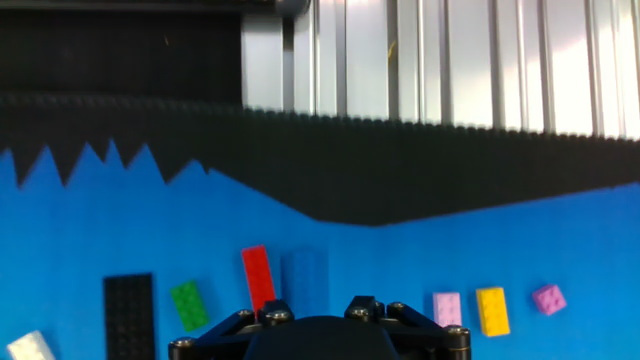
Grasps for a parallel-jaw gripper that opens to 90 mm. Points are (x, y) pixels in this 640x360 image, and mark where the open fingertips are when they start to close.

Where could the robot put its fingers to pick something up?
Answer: [[164, 315], [218, 293]]

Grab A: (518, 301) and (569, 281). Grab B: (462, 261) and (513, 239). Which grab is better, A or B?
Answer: A

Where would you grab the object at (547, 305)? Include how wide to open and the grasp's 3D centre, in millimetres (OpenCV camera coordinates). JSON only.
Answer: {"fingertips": [[524, 312], [567, 286]], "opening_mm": 39, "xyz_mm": [164, 83, 335]}

